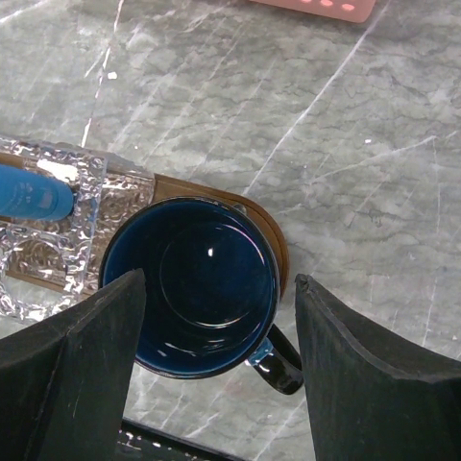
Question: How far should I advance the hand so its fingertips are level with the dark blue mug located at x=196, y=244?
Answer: Approximately 8.7cm

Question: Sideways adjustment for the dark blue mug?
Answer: Left by 1.9cm

